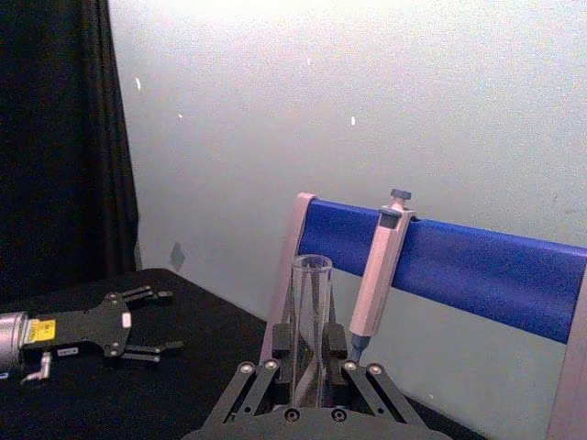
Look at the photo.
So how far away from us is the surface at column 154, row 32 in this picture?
Around 0.779 metres.

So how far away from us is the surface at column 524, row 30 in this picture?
The camera is 0.339 metres from the surface at column 524, row 30.

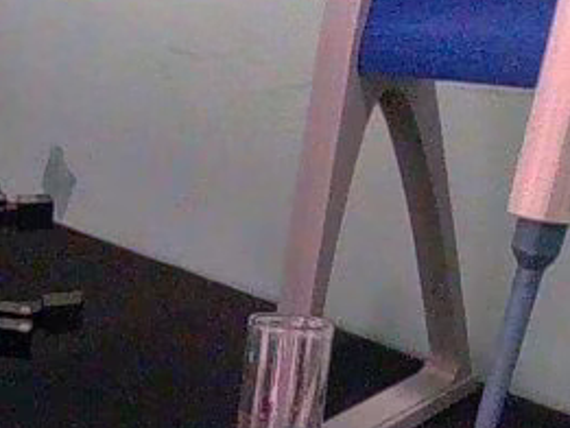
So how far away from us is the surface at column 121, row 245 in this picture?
Around 0.805 metres.

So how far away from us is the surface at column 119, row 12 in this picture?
The camera is 0.721 metres from the surface at column 119, row 12.

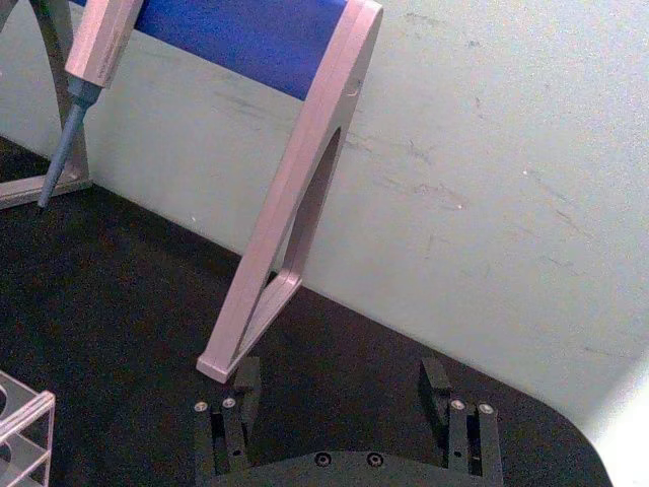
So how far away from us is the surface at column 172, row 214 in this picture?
Around 0.478 metres.

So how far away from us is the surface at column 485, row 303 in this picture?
The camera is 0.407 metres from the surface at column 485, row 303.

